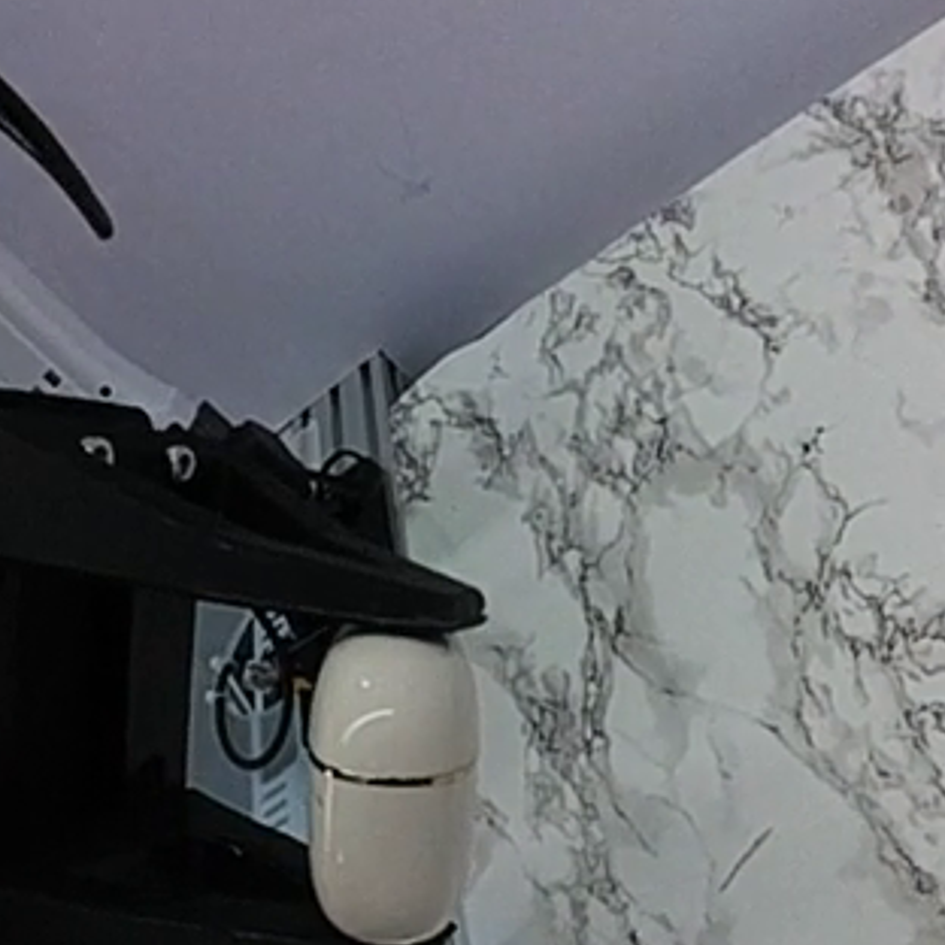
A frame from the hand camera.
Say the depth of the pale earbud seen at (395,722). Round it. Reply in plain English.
Approximately 13 centimetres.
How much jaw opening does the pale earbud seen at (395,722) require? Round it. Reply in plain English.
My estimate is 2 centimetres.
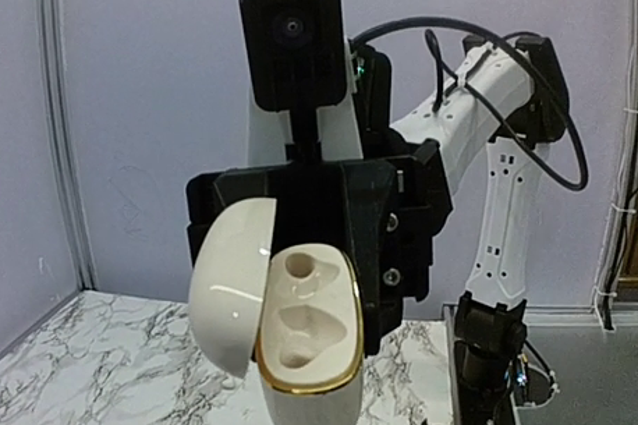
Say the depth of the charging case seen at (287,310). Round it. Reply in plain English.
Approximately 10 centimetres.
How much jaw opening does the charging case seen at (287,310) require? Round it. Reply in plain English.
My estimate is 5 centimetres.
